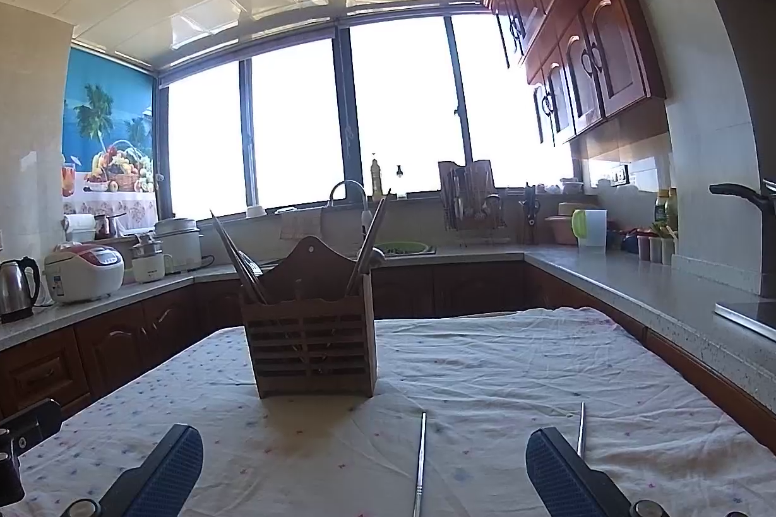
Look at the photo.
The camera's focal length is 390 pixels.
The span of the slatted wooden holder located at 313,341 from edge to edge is 0.152 meters.
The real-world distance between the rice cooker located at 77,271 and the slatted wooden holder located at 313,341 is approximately 1.212 meters.
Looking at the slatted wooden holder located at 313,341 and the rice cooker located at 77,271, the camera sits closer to the slatted wooden holder.
